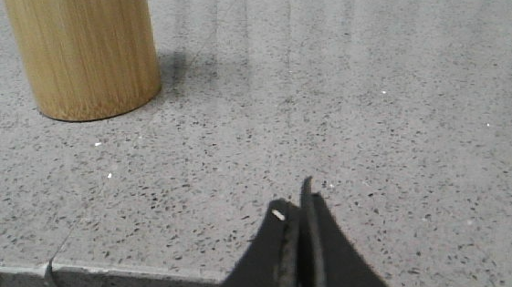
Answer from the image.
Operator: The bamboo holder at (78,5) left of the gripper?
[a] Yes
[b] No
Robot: [a]
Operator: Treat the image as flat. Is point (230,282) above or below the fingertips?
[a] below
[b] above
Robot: [a]
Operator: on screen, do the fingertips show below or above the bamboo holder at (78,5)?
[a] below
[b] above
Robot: [a]
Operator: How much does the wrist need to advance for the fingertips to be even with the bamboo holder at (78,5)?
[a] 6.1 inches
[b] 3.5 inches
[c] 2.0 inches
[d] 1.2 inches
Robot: [a]
